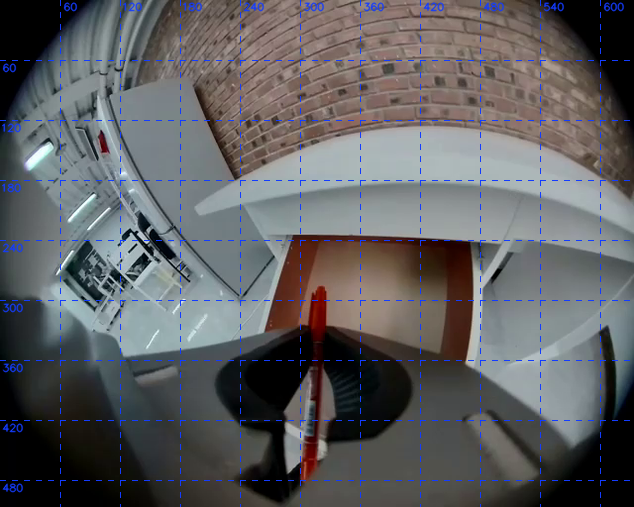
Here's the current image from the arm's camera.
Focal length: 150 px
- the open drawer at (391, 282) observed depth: 25.5 cm
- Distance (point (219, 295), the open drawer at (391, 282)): 138.2 cm
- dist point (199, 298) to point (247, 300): 64.5 cm
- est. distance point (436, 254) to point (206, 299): 160.7 cm
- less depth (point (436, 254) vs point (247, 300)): point (436, 254)
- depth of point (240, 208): 97.1 cm
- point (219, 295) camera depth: 115.3 cm
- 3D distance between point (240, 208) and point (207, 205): 95.6 cm
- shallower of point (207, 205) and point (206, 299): point (207, 205)
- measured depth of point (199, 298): 119.9 cm
